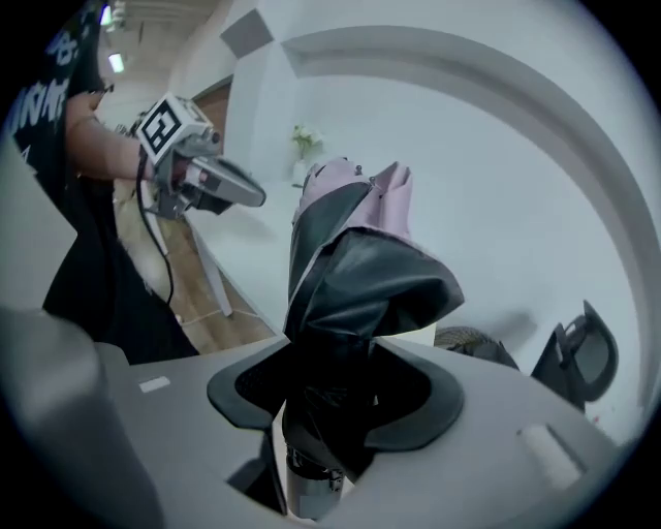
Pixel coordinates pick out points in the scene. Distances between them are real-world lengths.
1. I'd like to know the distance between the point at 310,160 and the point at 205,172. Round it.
69 centimeters
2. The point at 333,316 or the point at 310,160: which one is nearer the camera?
The point at 333,316
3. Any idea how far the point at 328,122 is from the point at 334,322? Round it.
83 centimeters
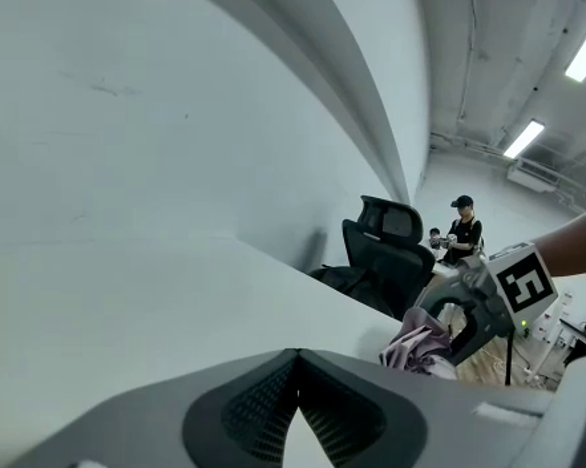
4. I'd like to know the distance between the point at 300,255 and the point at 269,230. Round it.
30 centimeters
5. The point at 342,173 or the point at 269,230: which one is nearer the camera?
The point at 269,230
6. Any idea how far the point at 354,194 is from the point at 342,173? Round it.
28 centimeters
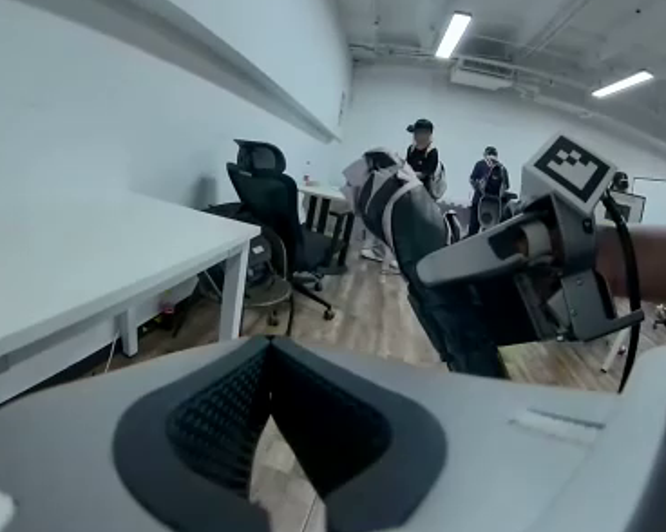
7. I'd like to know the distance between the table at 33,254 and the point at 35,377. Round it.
73 centimeters
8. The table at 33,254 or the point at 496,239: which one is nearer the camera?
The point at 496,239
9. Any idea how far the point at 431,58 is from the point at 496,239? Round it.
522 centimeters
